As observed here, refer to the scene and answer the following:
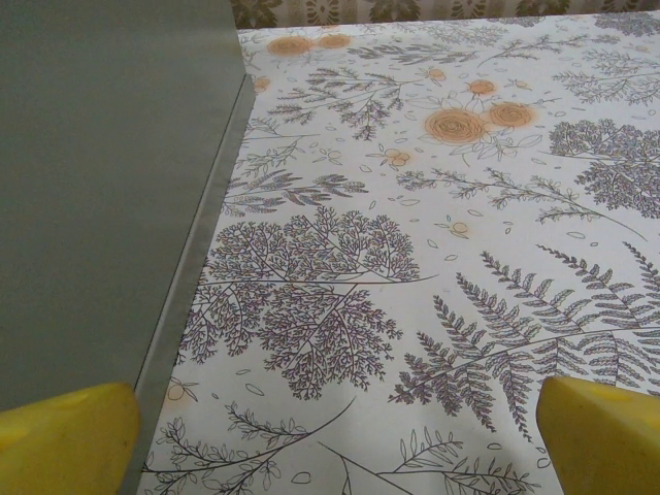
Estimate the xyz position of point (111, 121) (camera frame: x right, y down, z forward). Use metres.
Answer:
(-0.075, -0.043, 0.135)

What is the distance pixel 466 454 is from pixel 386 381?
1.54 inches

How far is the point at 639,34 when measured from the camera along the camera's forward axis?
34.0cm

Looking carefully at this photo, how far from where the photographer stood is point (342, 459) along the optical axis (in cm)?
14.8

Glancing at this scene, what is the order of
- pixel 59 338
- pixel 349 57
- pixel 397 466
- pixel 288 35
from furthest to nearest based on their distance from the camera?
pixel 288 35, pixel 349 57, pixel 397 466, pixel 59 338

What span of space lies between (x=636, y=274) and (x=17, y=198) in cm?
24.3

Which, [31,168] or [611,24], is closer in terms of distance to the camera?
[31,168]

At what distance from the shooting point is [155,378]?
0.160 metres

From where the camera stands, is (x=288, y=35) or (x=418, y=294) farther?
(x=288, y=35)

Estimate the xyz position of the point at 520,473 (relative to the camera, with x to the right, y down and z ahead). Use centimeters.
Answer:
(6.7, 8.1, 14.2)

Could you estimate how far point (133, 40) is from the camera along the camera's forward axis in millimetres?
149

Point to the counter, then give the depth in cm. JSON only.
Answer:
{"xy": [464, 206], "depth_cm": 22.5}

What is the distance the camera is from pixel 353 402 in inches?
6.33

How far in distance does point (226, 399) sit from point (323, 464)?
0.154 feet

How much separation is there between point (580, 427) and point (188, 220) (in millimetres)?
172

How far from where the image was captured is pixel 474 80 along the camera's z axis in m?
0.308

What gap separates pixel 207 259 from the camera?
212 mm

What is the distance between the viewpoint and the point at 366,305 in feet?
0.618
